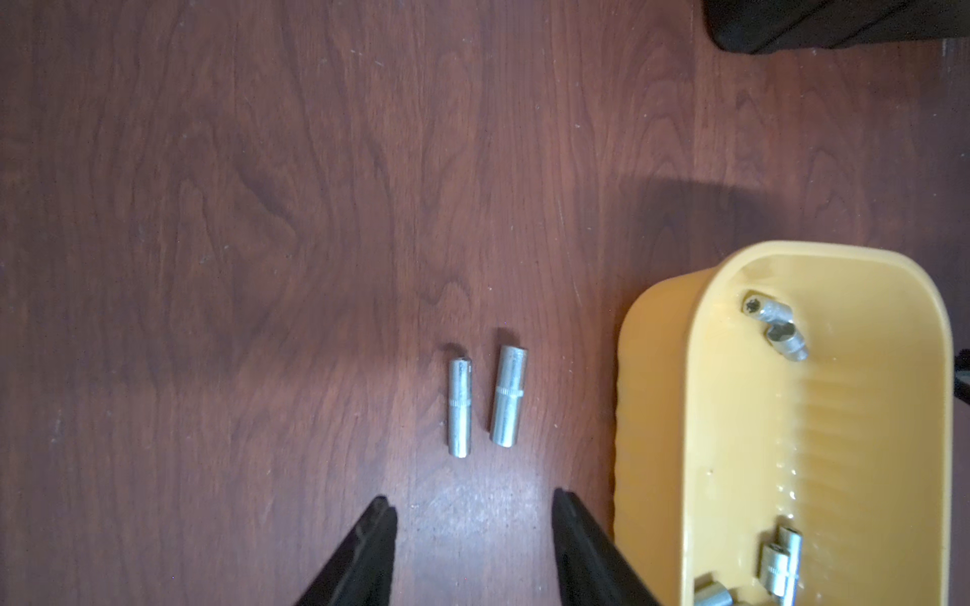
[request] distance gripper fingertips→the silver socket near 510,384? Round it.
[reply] Approximately 8 cm.
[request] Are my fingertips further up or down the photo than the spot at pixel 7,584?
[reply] Up.
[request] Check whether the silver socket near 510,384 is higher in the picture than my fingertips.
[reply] Yes.
